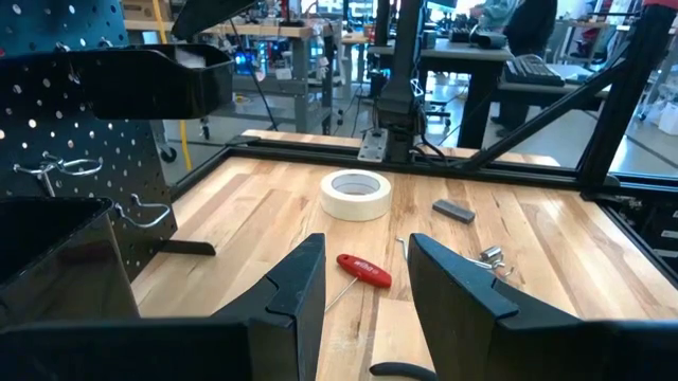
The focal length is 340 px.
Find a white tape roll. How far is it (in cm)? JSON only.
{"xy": [358, 205], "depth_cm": 53.2}
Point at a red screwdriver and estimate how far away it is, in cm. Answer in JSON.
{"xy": [356, 266], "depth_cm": 42.7}
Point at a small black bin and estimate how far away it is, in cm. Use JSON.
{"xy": [65, 282], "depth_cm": 18.2}
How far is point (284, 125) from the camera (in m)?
2.704
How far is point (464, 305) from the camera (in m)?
0.069
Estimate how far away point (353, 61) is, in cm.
371.4
